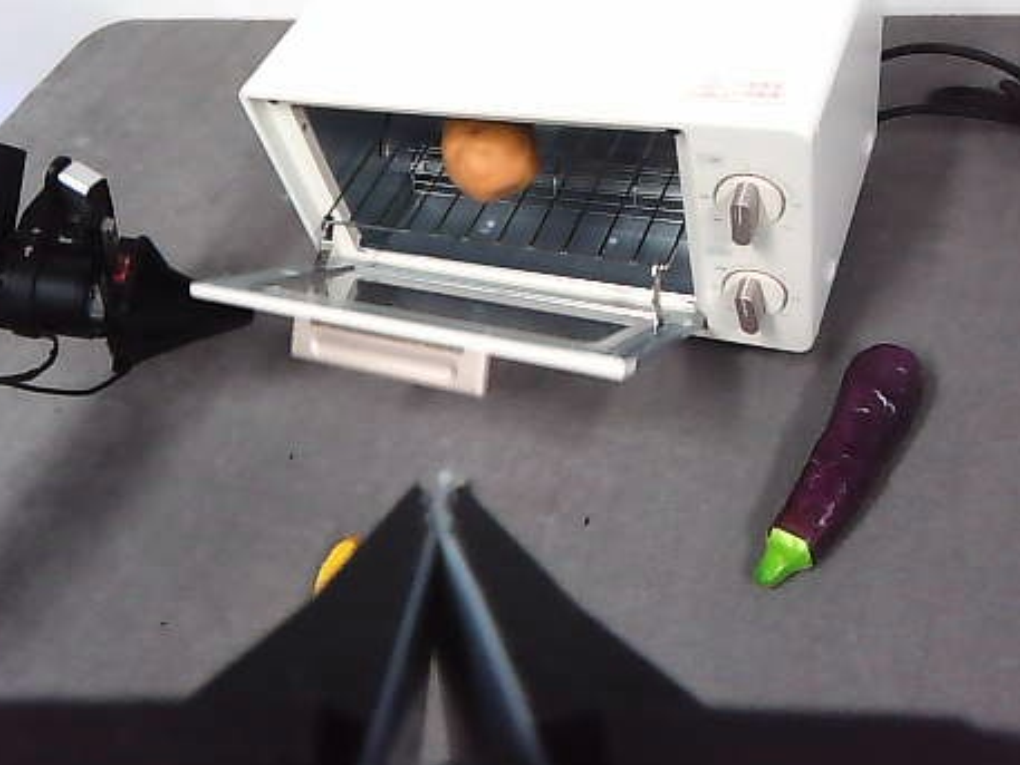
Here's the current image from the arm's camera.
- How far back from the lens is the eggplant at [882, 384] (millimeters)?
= 575
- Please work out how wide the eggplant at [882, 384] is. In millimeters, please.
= 37
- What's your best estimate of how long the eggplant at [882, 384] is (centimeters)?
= 15.1
